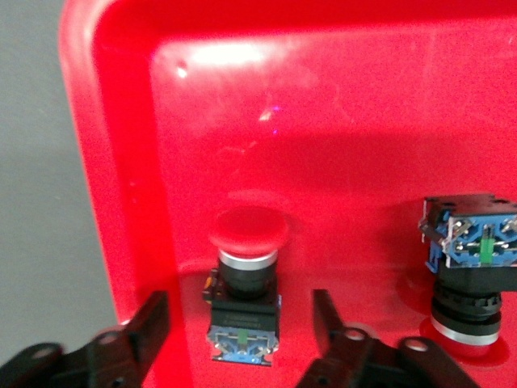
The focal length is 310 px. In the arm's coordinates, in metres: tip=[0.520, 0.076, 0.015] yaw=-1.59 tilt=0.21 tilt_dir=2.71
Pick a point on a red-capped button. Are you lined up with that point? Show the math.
Red-capped button: at (245, 230)
Spot straight below the gripper: (241, 315)
Error right in the picture ≈ 0.004 m
Error up in the picture ≈ 0.049 m
Picture right, in the arm's axes = (cos(yaw), sin(yaw)) = (cos(-1.59), sin(-1.59)) = (-0.019, -1.000)
Picture up, in the arm's axes = (-sin(yaw), cos(yaw)) = (1.000, -0.019)
Move = error right × picture right + error up × picture up = 0.004 × (-0.019, -1.000) + 0.049 × (1.000, -0.019) = (0.049, -0.005) m
Target = tip + move = (0.520, 0.076) + (0.049, -0.005) = (0.569, 0.071) m
Distance to move = √(0.049² + (-0.005)²) = 0.049 m
Lined up (within 0.02 m)? 0.049 ≥ 0.02, so no
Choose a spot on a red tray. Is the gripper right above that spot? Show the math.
Red tray: at (333, 112)
Spot straight below the gripper: (241, 315)
Error right in the picture ≈ 0.045 m
Error up in the picture ≈ 0.102 m
Picture right, in the arm's axes = (cos(yaw), sin(yaw)) = (cos(-1.59), sin(-1.59)) = (-0.019, -1.000)
Picture up, in the arm's axes = (-sin(yaw), cos(yaw)) = (1.000, -0.019)
Move = error right × picture right + error up × picture up = 0.045 × (-0.019, -1.000) + 0.102 × (1.000, -0.019) = (0.101, -0.047) m
Target = tip + move = (0.520, 0.076) + (0.101, -0.047) = (0.621, 0.029) m
Distance to move = √(0.101² + (-0.047)²) = 0.111 m
Lined up (within 0.02 m)? 0.111 ≥ 0.02, so no
